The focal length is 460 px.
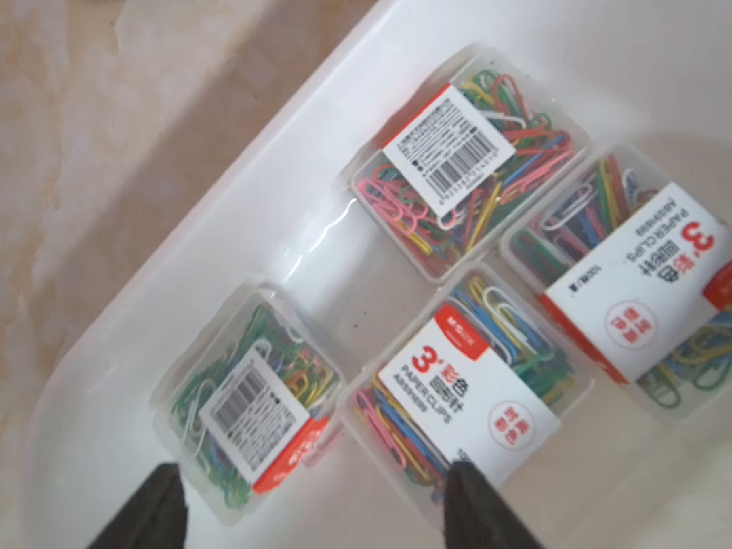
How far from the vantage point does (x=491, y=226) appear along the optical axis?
7.25 inches

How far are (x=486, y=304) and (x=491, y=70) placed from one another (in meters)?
0.09

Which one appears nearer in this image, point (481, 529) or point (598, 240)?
point (481, 529)

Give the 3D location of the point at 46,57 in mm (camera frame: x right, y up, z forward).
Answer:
(-147, 93, 185)

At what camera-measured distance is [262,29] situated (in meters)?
0.19

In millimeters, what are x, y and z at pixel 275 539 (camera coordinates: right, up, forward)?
(-42, -111, 214)

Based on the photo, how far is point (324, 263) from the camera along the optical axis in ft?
0.65

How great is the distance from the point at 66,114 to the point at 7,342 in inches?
4.13

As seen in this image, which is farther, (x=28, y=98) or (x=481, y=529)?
(x=28, y=98)

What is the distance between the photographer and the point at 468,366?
0.18 m

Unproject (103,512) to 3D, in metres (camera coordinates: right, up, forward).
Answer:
(-0.101, -0.085, 0.172)

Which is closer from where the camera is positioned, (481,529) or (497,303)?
(481,529)

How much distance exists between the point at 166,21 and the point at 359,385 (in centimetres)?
16.8

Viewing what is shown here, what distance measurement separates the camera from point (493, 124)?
18.4cm

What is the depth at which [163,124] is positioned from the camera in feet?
0.62

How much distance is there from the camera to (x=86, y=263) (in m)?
0.20

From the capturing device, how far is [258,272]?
195 mm

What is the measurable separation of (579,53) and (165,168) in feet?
0.58

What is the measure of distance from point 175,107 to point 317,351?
0.12 m

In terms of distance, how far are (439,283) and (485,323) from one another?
0.02 m

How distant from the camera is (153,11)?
0.18 meters
